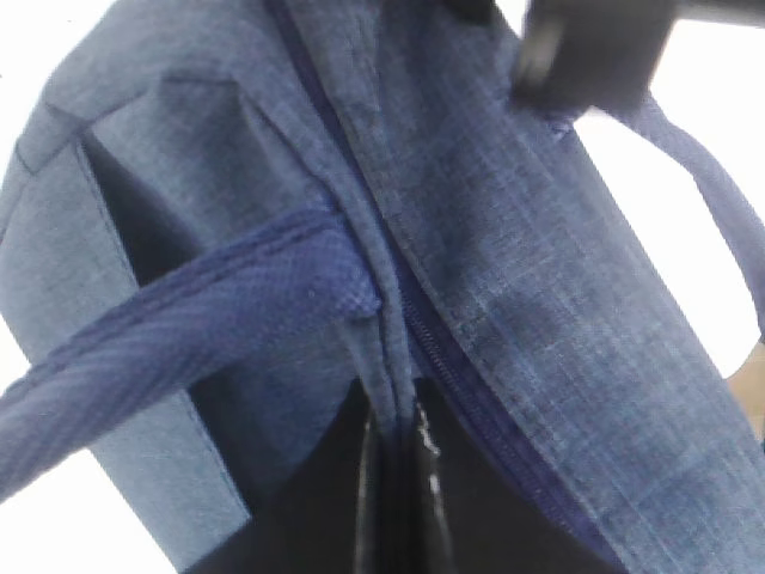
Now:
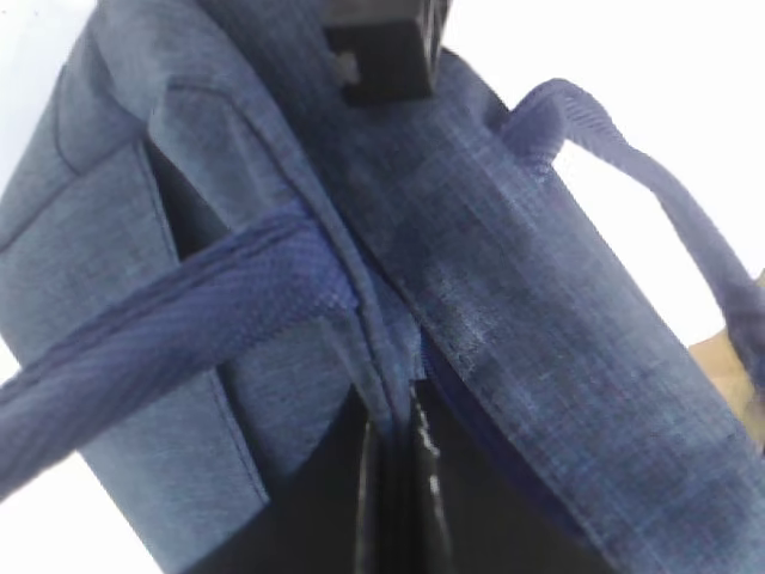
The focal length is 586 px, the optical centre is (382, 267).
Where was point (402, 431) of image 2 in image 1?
on the gripper
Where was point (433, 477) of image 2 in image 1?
on the gripper
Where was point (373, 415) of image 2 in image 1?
on the gripper
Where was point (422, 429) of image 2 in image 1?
on the gripper
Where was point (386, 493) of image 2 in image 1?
on the gripper
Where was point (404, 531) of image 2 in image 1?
on the gripper
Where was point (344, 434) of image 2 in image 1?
on the gripper
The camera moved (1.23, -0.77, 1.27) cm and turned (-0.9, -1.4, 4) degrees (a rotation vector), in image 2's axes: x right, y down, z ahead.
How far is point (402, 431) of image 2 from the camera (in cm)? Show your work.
Same point in image 1: it moves with the camera, so can't triangulate
Depth ≈ 9.6 cm
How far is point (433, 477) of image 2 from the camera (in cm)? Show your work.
Same point in image 1: it moves with the camera, so can't triangulate
Depth ≈ 8.2 cm
